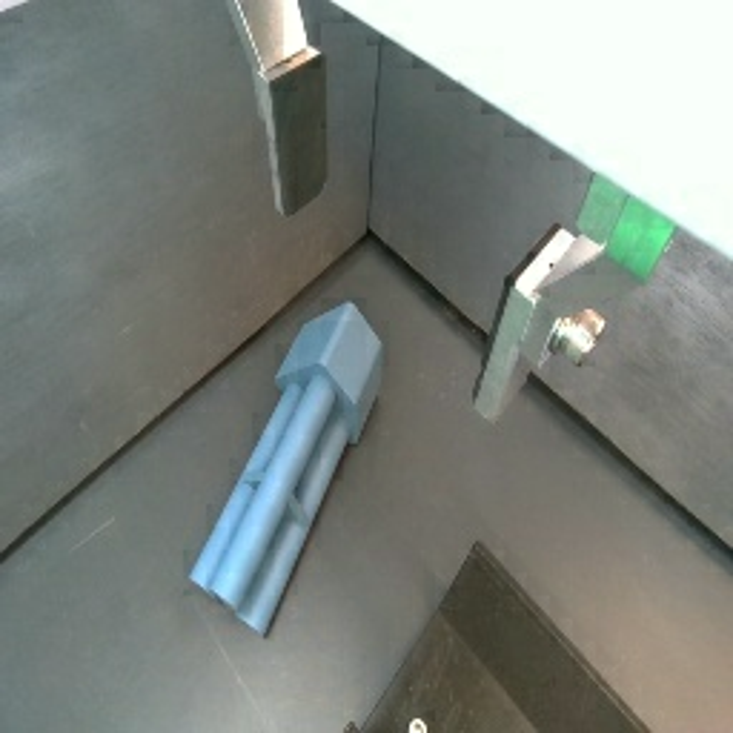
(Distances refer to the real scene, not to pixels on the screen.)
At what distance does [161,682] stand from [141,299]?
18.6 centimetres

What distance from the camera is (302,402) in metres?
0.276

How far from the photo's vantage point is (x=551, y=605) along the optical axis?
0.270m

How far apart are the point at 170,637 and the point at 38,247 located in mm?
200

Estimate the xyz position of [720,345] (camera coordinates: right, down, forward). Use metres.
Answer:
(0.228, -0.012, 0.279)

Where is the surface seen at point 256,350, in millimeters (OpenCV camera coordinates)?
(-81, -11, 359)

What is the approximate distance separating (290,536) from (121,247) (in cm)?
18.7

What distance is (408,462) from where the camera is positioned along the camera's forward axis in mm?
314

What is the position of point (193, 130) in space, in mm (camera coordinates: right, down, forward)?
(-120, -131, 325)

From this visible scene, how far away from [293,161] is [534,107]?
0.329 ft

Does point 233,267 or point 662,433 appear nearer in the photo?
point 662,433

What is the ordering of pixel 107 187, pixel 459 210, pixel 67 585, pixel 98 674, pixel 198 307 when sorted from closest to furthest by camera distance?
1. pixel 98 674
2. pixel 67 585
3. pixel 107 187
4. pixel 198 307
5. pixel 459 210

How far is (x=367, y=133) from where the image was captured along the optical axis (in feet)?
1.317

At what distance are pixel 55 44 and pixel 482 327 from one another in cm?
32.6

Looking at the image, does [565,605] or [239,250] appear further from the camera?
[239,250]

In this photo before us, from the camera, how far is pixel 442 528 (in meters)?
0.292

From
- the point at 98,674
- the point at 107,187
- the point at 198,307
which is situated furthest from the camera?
the point at 198,307

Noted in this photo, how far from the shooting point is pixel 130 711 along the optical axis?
246 millimetres

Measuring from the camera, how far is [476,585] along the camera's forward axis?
0.817 ft

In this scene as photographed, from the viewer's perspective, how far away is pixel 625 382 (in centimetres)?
30.4

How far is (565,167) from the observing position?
32.3cm

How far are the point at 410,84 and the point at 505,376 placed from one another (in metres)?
0.321
